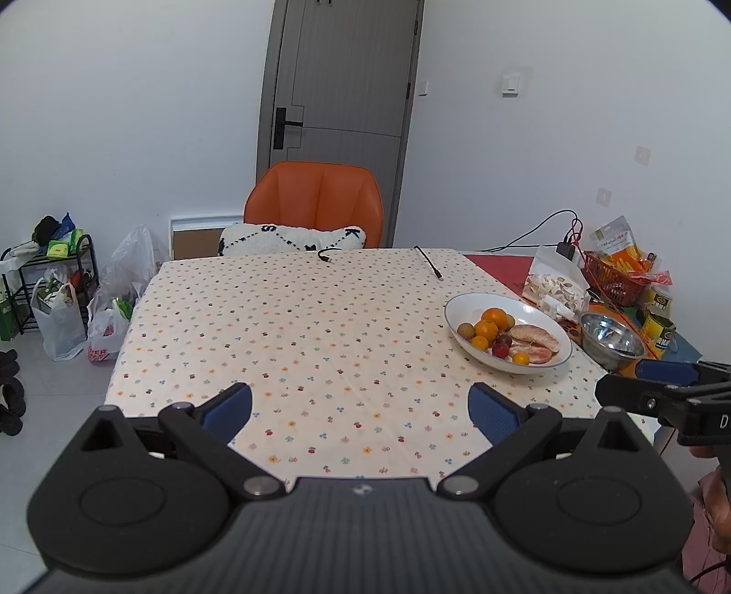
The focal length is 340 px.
The surface at 278,218 is how far from the camera?
A) 81.1 cm
B) 57.9 cm
C) 113.7 cm
C)

In terms of depth, which comes first from the camera: the red basket near 615,277 or the surface at 311,85?
A) the surface at 311,85
B) the red basket near 615,277
B)

How far does the surface at 292,55 lie from the point of view of this shot?
A) 68.2 cm
B) 144.3 cm
C) 32.2 cm
B)

how far between the surface at 100,179 and the white bowl near 462,305
A) 813.8 cm
B) 394.7 cm
C) 191.4 cm
C)

Tell me how far it is between the red basket near 615,277 and the orange chair near 315,201.
A) 173.4 cm
B) 302.1 cm
C) 99.5 cm
D) 57.1 cm
C)

If you stretched a string from the surface at 311,85 straight to the surface at 315,167, how long would it be?
A) 42.0 cm
B) 165.4 cm
C) 83.3 cm
C)

Range to the orange chair near 315,201?
A) 200.9 cm
B) 115.4 cm
B)

is the white bowl near 462,305 behind the surface at 546,142 depth-wise
A) Yes
B) No
B)

